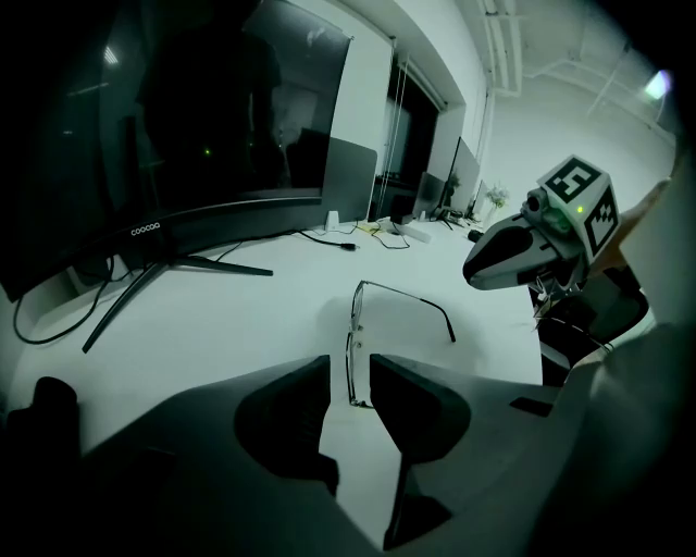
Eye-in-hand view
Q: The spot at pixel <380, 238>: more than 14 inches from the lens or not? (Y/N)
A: Y
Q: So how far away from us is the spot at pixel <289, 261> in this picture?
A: 12.4 inches
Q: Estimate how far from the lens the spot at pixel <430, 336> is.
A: 8.4 inches
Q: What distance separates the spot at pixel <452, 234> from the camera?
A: 30.2 inches
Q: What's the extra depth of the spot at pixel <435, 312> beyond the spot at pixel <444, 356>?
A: 2.7 inches
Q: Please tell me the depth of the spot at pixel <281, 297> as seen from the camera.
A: 9.2 inches
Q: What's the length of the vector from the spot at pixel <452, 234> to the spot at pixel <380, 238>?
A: 21.0 inches
